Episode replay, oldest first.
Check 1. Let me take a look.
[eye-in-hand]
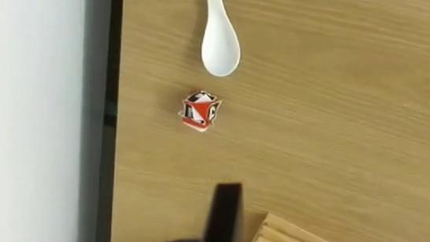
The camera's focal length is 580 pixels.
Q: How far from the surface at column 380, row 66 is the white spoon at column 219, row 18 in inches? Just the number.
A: 7.2
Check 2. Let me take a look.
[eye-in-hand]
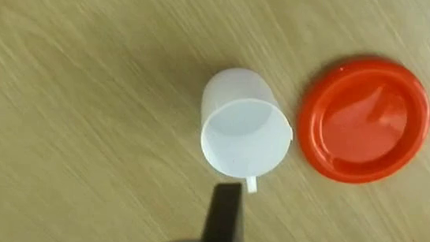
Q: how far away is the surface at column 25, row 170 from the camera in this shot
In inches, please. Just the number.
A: 22.1
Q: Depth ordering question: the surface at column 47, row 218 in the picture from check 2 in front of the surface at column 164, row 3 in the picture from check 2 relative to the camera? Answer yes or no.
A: no
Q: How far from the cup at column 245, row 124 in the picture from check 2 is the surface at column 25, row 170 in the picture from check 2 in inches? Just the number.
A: 8.4
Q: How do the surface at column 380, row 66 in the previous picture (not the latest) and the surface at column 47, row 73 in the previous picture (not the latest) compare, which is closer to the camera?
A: surface at column 380, row 66 in the previous picture (not the latest)
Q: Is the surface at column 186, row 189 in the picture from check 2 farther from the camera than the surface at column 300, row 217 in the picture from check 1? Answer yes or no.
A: no
